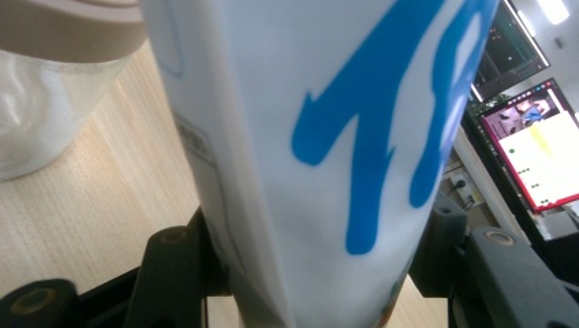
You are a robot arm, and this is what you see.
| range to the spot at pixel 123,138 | 6.5 inches |
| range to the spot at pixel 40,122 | 3.8 inches |
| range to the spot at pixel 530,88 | 34.6 inches |
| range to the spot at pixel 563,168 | 34.7 inches |
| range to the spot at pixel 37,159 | 4.7 inches |
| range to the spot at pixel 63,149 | 5.2 inches |
